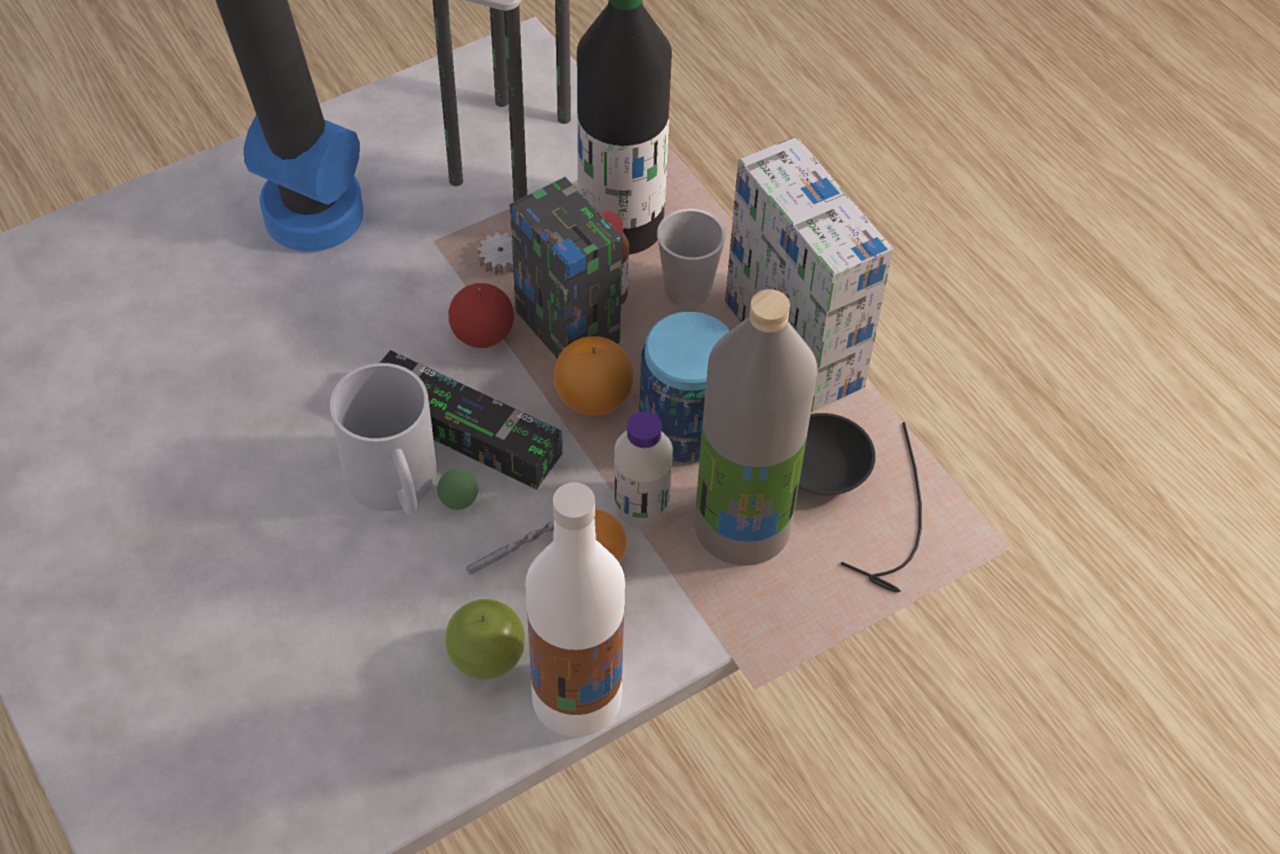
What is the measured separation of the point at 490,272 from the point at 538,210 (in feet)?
0.570

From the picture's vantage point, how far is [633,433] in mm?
1533

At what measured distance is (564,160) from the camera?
189.0 cm

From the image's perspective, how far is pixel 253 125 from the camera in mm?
1733

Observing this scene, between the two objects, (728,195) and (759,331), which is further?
(728,195)

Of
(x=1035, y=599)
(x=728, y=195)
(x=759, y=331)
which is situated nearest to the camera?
(x=759, y=331)

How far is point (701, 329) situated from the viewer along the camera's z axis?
5.244ft

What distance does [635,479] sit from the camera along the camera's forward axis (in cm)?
156.2

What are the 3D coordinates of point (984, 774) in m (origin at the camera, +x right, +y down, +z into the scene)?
(0.423, 0.427, 2.200)

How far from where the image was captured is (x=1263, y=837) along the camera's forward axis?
2.160 metres

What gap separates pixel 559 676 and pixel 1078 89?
184.6 cm

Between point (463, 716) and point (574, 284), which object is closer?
point (463, 716)

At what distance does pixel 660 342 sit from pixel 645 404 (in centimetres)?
6.6

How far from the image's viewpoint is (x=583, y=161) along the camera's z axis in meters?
1.734

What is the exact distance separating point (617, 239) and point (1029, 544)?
1.003m

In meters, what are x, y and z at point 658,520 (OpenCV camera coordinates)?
(0.017, 0.085, 1.623)

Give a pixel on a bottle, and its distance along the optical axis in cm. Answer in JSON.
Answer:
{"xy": [575, 622], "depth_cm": 134.6}

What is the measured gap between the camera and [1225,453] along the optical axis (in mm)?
2493
